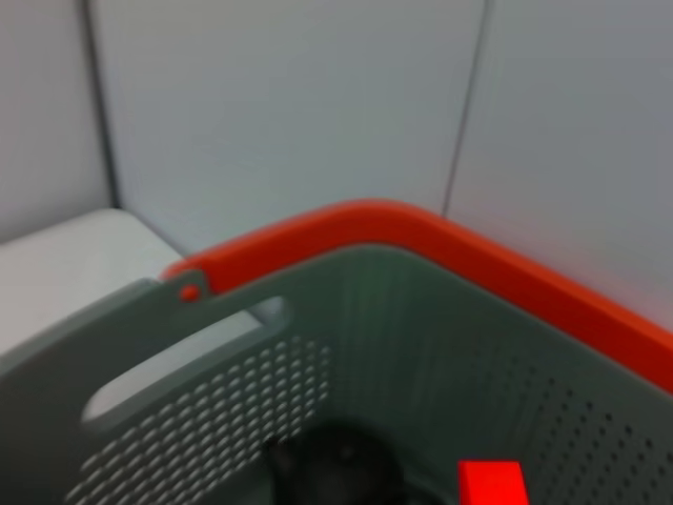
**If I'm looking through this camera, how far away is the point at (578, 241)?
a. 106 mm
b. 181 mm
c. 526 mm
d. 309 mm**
d

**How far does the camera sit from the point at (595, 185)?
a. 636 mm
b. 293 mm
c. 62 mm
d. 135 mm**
b

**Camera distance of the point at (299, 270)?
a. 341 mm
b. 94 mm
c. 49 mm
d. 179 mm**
a

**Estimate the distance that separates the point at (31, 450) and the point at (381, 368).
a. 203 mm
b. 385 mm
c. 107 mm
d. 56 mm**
a

